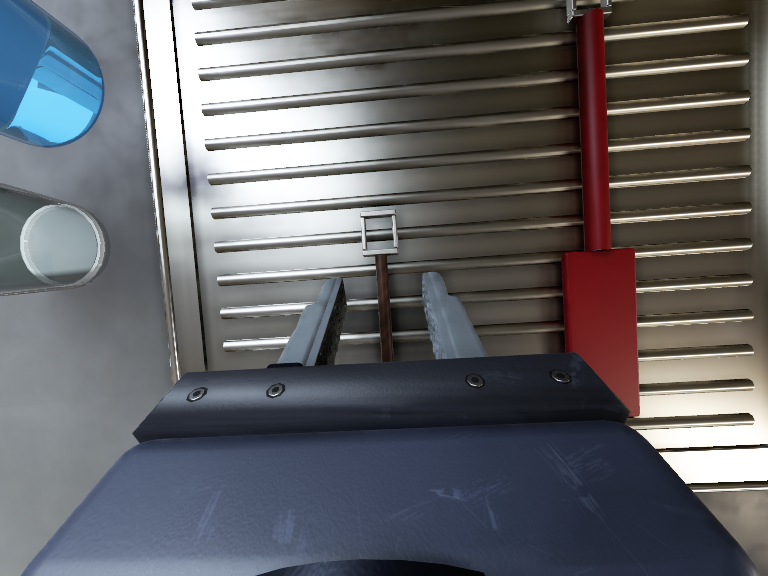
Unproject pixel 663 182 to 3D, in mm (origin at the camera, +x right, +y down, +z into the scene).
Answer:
(182, -69, 180)

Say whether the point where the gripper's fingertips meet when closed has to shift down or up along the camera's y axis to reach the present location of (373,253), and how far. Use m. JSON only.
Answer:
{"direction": "up", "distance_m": 0.024}

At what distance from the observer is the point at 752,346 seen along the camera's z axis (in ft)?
0.603

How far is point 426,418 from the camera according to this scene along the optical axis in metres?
0.060

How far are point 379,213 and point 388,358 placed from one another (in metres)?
0.096

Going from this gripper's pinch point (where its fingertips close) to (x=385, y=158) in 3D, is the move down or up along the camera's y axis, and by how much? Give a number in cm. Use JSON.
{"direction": "up", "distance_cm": 8.9}

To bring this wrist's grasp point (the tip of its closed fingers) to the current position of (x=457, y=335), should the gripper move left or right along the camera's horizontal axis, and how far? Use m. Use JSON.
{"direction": "right", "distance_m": 0.028}

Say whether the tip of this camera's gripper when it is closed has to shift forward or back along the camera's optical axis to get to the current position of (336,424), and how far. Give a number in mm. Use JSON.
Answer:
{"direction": "back", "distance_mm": 103}

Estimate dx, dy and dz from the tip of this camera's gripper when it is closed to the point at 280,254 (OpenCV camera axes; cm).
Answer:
(-7.2, -2.5, 2.9)

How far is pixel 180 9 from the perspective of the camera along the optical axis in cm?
18.7

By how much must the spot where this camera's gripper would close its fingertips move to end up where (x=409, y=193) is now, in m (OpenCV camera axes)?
(0.017, -0.065, 0.021)

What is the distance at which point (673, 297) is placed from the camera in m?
0.184

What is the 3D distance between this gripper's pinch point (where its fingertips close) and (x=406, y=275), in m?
0.032

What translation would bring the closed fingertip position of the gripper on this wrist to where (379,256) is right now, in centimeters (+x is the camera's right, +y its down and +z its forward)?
(-0.3, -2.2, 1.8)

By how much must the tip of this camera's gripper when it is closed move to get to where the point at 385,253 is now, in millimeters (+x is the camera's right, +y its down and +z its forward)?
(1, -24, 18)

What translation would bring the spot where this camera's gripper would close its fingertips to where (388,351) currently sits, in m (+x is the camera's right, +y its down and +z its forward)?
(0.003, 0.040, 0.016)

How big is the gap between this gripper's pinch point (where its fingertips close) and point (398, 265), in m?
0.030

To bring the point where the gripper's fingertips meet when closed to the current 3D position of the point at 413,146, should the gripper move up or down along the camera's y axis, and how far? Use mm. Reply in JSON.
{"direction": "up", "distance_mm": 97}
